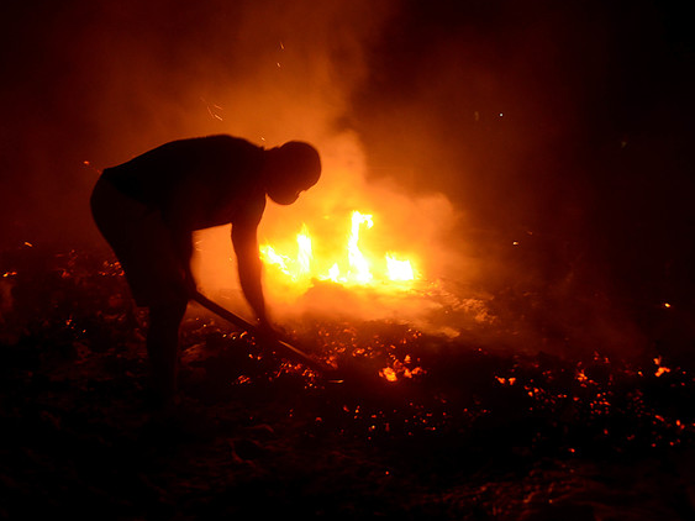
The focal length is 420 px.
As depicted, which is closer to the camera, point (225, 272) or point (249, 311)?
point (249, 311)

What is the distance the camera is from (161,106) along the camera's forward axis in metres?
9.93

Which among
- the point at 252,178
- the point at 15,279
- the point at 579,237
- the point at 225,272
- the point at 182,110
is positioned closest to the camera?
the point at 252,178

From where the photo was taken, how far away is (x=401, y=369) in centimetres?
347

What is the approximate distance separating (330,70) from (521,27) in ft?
14.6

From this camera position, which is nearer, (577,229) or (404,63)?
(577,229)

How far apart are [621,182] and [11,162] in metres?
13.6

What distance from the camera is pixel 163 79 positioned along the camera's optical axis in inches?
380

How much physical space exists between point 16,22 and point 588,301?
11.6 m

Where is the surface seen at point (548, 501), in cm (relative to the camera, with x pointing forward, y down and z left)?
(206, 114, -95)

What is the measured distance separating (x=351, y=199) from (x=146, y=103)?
18.2 feet

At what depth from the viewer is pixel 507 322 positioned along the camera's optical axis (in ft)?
15.3

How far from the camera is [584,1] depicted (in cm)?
838

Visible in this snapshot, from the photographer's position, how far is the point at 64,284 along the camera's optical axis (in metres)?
5.25

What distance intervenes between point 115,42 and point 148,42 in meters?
0.72

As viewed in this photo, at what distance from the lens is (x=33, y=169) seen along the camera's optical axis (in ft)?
32.5

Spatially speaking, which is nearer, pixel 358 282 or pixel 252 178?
pixel 252 178

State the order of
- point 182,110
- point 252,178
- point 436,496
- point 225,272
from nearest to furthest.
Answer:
point 436,496, point 252,178, point 225,272, point 182,110

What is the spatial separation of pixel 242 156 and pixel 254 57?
810cm

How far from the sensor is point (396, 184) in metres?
12.1

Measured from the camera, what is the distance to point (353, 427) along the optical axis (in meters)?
2.72

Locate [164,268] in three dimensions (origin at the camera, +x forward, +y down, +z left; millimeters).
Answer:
(2592, 49, 1139)

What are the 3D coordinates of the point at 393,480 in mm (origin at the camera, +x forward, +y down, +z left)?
(2258, 1156, -238)
